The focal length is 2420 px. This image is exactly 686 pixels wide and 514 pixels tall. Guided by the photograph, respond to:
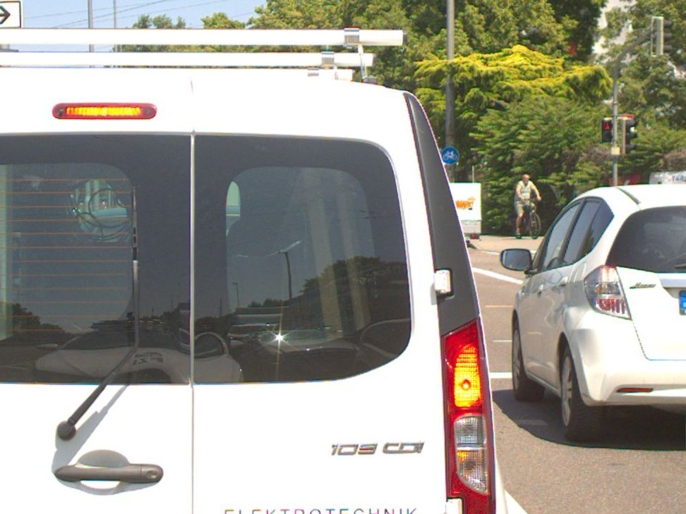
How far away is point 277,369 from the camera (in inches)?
210

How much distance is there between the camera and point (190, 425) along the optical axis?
5254 millimetres

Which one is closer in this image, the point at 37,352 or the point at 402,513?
the point at 402,513

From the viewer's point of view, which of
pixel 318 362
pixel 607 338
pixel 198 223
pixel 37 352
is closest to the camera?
pixel 198 223

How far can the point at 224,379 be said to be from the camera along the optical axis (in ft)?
17.3

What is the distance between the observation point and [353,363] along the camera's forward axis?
555cm

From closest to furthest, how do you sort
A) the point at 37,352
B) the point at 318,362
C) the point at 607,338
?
1. the point at 318,362
2. the point at 37,352
3. the point at 607,338

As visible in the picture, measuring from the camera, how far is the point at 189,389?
206 inches

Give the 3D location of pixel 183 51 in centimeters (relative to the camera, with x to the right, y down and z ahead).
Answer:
(-37, -48, 564)

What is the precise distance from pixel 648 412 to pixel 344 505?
29.2ft

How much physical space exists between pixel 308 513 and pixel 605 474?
25.6 ft

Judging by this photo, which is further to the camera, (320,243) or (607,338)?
(607,338)

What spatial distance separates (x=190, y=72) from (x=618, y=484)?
6.75 m

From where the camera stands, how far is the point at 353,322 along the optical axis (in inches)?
237

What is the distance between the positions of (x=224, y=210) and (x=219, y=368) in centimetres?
34

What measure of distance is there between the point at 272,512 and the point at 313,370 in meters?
0.34

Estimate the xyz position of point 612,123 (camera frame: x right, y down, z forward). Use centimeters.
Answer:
(781, -385, 7048)

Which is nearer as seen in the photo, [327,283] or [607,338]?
[327,283]

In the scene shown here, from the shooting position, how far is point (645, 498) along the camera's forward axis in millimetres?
11917

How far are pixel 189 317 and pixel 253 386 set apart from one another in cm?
21

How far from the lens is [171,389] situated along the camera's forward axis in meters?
5.21

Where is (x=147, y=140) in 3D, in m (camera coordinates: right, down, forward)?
(-0.46, -0.27, 5.74)

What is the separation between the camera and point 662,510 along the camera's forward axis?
38.0 feet
